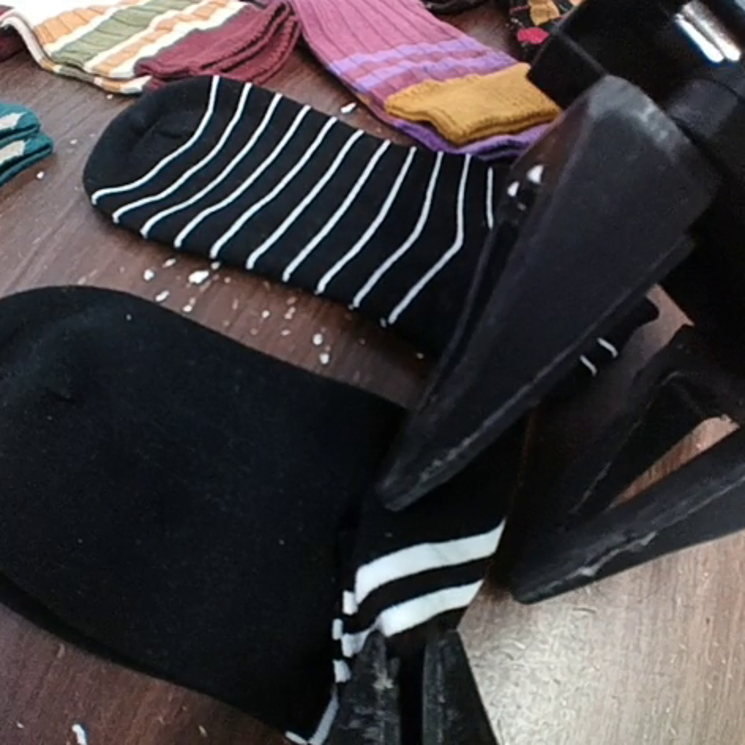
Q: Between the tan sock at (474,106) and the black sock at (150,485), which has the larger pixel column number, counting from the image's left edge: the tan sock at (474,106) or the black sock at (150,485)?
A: the tan sock
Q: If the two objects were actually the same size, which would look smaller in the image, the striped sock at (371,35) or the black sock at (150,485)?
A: the striped sock
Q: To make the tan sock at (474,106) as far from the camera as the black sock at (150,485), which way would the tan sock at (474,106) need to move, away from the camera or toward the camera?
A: toward the camera
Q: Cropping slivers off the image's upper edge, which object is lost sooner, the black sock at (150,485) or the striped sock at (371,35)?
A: the striped sock
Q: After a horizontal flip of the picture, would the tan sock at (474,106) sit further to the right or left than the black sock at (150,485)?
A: left
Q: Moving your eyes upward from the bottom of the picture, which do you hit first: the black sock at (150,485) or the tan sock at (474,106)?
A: the black sock
